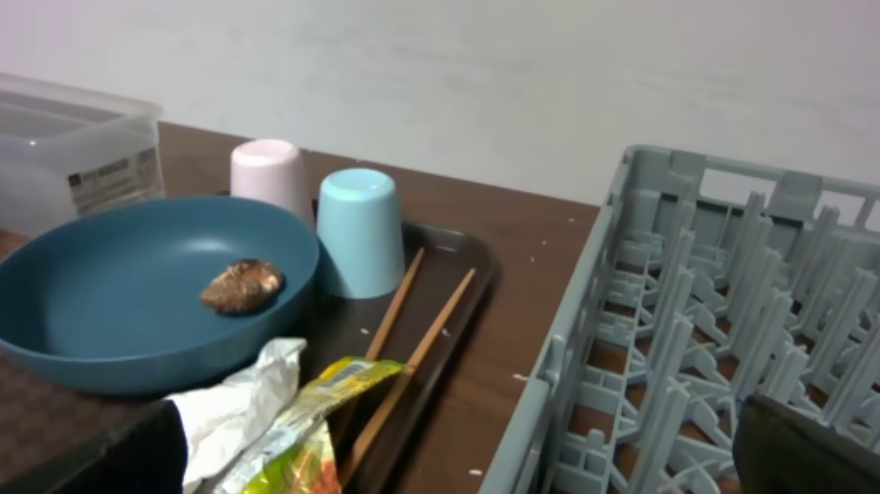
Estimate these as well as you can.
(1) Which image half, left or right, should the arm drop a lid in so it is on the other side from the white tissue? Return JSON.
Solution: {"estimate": "right"}
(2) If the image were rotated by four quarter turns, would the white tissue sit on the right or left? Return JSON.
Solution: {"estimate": "left"}
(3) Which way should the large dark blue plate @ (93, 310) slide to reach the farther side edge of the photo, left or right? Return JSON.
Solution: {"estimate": "right"}
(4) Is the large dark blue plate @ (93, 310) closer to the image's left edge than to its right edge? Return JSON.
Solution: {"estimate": "yes"}
